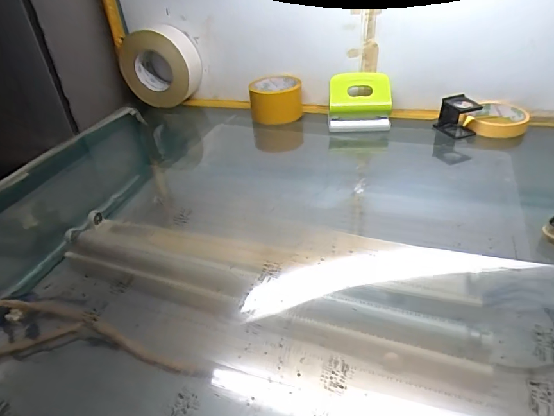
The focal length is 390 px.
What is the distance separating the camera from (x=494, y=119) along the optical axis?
0.648 meters

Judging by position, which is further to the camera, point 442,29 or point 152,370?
point 442,29

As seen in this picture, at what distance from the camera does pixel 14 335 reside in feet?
1.907

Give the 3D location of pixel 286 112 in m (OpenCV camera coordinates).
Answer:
(0.017, -0.171, 0.705)

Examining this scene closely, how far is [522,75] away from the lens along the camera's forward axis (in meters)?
0.642

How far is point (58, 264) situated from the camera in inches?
27.47

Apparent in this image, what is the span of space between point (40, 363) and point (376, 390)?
42.6 cm

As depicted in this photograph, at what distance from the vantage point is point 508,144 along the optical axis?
0.615 meters

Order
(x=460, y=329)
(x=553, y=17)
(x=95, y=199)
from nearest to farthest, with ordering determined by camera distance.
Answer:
1. (x=460, y=329)
2. (x=553, y=17)
3. (x=95, y=199)

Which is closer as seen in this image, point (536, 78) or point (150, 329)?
point (150, 329)

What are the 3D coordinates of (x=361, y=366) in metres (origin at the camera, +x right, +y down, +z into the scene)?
(0.101, 0.190, 0.473)

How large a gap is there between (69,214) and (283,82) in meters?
0.513

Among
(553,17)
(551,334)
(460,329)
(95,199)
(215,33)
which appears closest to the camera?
(460,329)

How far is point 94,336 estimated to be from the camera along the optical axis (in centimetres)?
50.9

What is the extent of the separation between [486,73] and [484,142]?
125 millimetres

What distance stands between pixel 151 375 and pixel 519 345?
0.477 m

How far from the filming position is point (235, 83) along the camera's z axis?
783mm

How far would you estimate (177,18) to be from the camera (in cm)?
73.3

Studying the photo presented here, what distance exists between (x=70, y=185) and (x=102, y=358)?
0.402 meters

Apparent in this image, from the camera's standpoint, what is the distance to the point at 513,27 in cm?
61.9

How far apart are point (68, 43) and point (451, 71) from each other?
2.721ft

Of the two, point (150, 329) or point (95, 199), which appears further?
point (95, 199)

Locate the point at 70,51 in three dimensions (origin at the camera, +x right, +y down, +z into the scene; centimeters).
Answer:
(-48.4, -36.7, 92.3)
